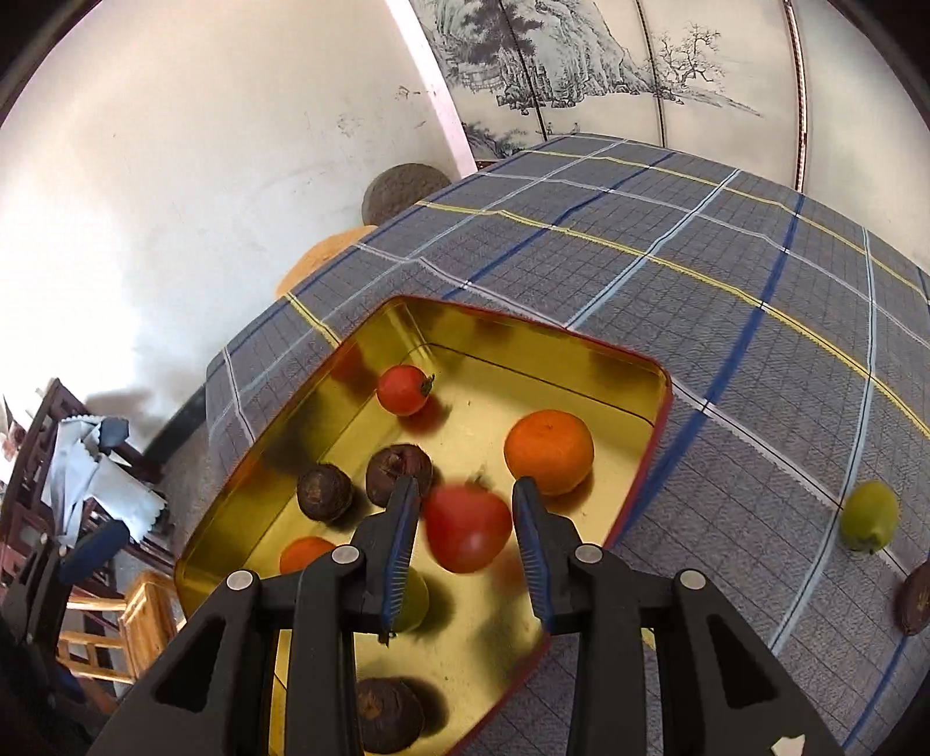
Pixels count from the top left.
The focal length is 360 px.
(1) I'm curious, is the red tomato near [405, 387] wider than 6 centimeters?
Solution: No
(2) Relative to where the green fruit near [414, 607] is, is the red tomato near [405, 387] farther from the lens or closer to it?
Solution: Farther
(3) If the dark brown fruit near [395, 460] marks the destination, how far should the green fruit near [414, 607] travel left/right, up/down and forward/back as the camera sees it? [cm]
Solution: Left: 1.3 centimeters, then up: 5.9 centimeters, then forward: 4.1 centimeters
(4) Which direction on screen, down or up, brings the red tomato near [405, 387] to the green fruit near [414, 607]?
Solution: Down
